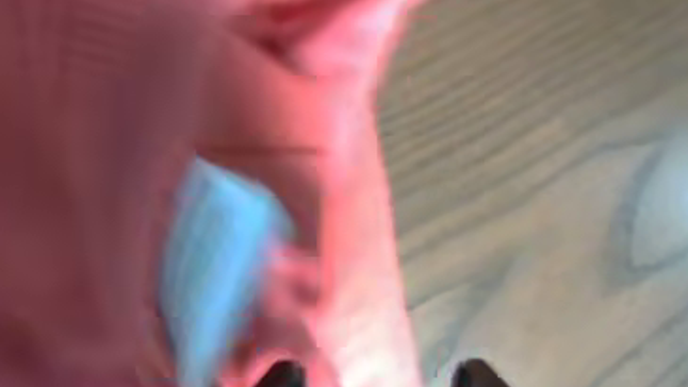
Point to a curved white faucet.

no curved white faucet visible

